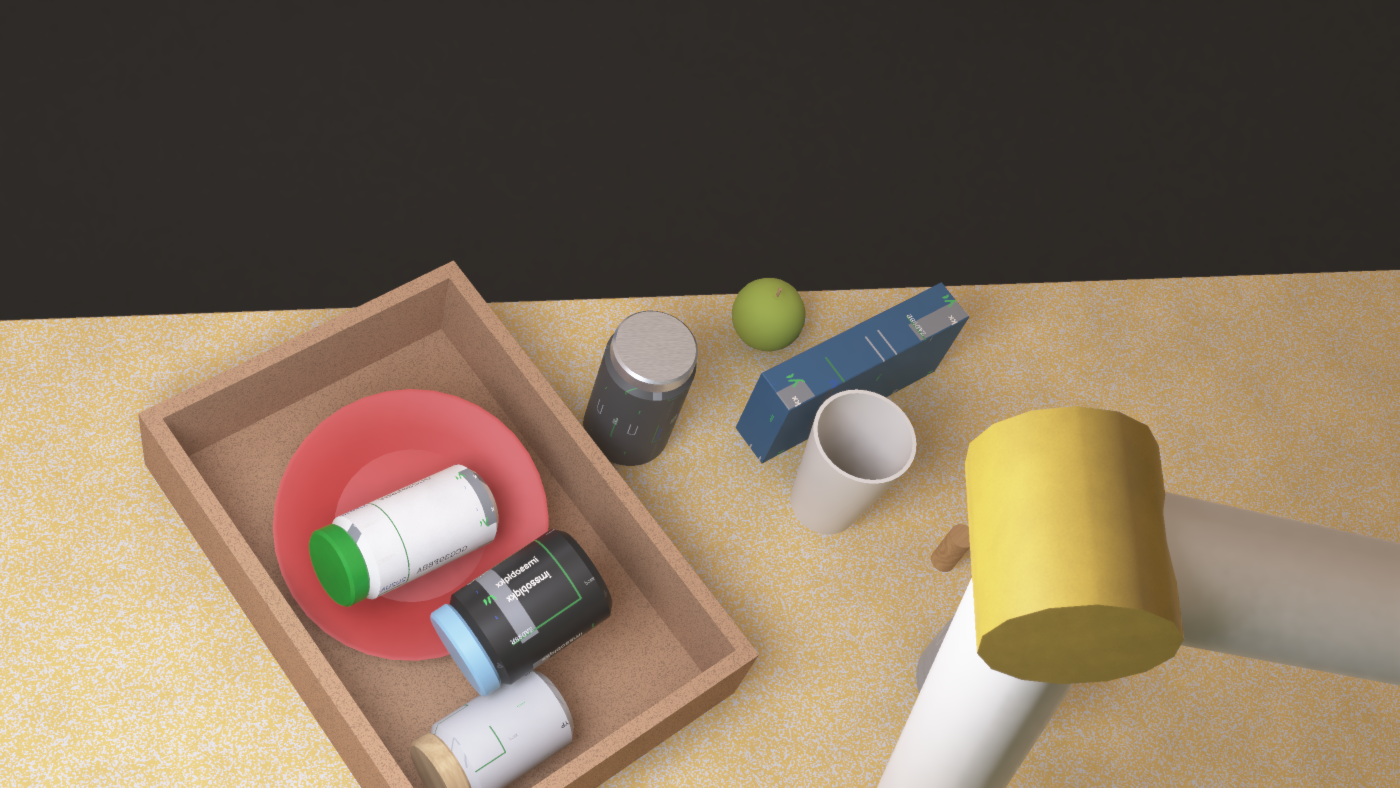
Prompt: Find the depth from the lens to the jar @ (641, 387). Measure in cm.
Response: 122 cm

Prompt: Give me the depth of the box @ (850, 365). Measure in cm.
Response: 131 cm

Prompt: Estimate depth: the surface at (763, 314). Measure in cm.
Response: 136 cm

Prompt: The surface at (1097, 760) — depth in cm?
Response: 128 cm

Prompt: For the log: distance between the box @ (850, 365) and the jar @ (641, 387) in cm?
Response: 18 cm

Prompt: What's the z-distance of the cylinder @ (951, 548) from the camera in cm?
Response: 130 cm

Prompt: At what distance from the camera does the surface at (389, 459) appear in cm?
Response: 122 cm

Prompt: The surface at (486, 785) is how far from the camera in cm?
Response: 112 cm

